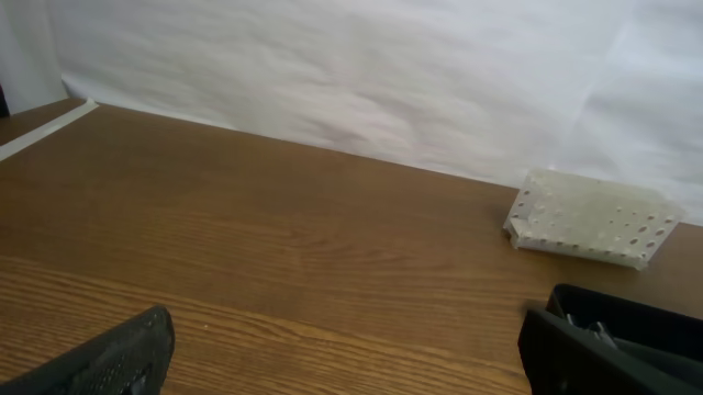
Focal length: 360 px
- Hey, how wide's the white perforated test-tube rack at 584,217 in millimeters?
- About 101 millimeters.
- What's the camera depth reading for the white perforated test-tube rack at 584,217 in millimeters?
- About 439 millimeters.
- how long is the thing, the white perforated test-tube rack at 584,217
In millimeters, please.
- About 188 millimeters.
